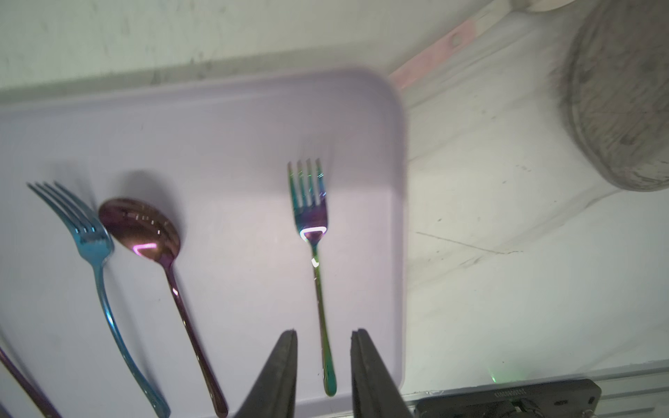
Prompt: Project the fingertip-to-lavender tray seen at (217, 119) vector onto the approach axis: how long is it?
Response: Approximately 9.1 centimeters.

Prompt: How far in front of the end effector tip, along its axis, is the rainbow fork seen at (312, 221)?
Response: Approximately 8.3 centimeters.

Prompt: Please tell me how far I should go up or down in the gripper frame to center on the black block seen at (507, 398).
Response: 18.8 centimeters down.

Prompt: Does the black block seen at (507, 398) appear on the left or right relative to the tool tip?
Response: Right.

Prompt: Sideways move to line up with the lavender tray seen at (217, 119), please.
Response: 7.0 centimeters to the left.

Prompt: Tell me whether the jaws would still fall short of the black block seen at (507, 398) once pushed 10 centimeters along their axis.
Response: No.

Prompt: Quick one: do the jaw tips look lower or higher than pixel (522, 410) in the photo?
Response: Higher.

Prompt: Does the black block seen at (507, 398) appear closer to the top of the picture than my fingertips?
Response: No.

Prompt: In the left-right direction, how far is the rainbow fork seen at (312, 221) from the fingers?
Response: 1.3 centimeters to the left.

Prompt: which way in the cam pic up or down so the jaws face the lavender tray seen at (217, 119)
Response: Up.

